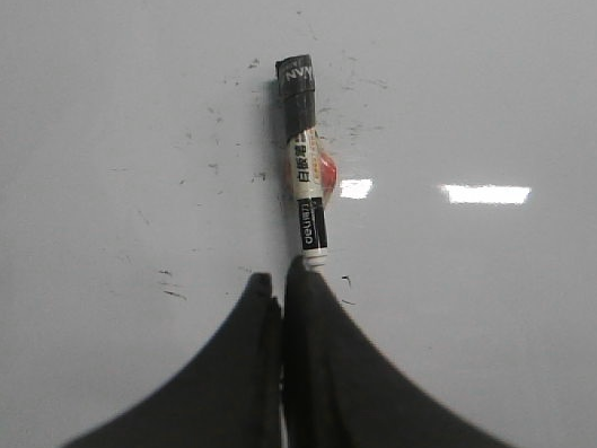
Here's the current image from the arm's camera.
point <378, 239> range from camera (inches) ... 12.8
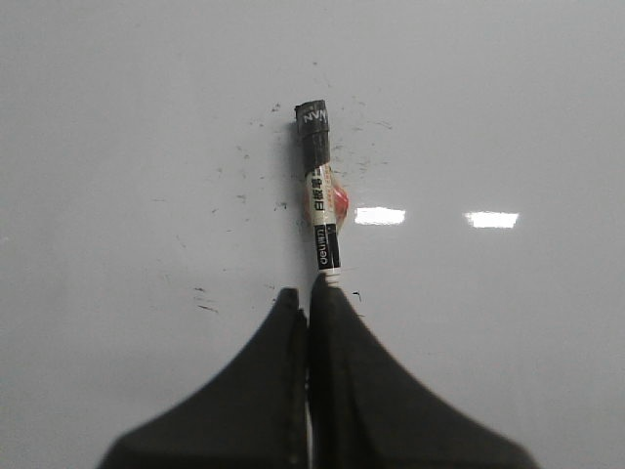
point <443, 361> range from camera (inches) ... 12.4
